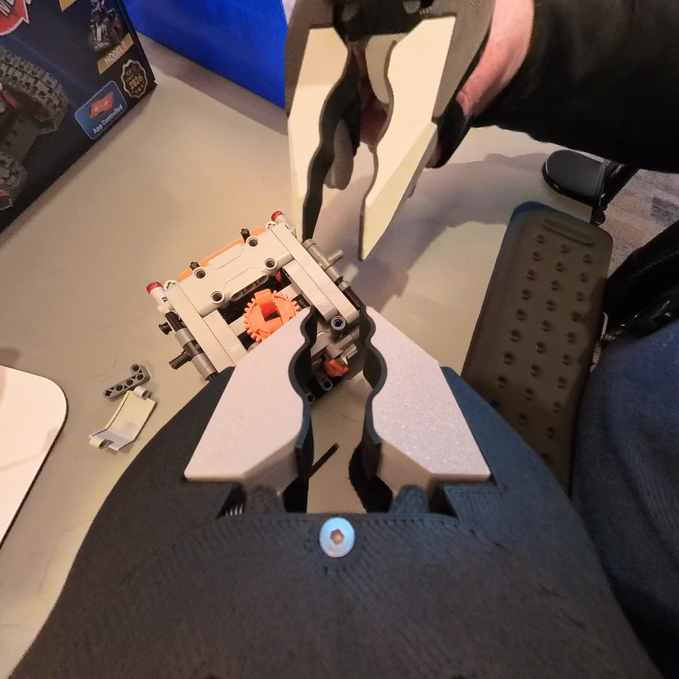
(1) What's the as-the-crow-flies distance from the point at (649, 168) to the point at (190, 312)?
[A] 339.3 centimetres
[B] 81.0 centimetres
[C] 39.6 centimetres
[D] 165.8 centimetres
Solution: C
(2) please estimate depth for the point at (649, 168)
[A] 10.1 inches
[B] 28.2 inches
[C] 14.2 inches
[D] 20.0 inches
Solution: A
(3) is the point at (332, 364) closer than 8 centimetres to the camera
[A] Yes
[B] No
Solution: B
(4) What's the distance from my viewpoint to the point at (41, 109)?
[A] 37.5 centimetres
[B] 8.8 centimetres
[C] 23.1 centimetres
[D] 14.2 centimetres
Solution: C
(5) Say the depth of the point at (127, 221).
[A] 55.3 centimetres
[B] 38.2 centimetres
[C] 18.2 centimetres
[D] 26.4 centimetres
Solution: D
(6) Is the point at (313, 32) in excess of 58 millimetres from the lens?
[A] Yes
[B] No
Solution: A
